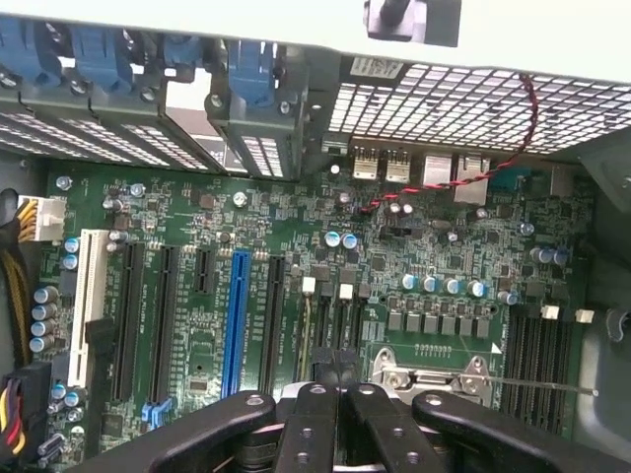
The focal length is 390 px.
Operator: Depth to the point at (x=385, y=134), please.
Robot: 18.6 cm.
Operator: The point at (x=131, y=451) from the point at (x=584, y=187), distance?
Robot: 26.5 cm.
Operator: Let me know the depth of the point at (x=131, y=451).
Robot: 7.7 cm.
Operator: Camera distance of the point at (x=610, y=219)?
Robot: 21.9 cm.
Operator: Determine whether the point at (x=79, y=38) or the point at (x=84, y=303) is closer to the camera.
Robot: The point at (x=79, y=38).
